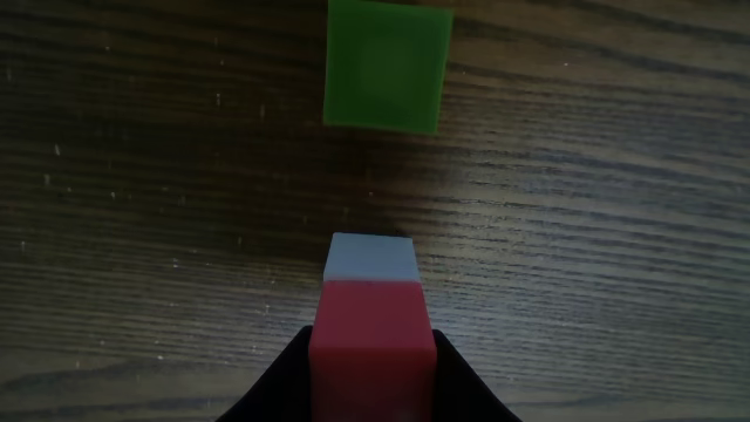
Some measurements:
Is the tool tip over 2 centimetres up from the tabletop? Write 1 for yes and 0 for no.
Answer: 1
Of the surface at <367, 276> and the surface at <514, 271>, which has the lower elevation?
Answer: surface at <514, 271>
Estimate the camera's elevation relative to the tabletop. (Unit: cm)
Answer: 11.5
